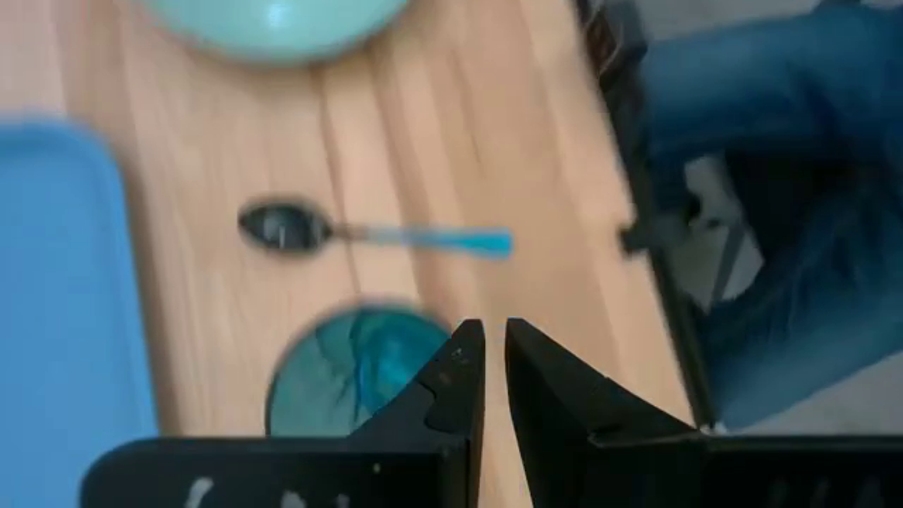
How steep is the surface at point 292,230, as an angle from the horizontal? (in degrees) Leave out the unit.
27

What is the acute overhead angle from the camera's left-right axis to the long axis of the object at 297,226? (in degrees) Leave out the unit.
1

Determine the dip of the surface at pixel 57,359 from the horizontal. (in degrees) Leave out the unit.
1

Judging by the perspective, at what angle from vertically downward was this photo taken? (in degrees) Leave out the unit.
9

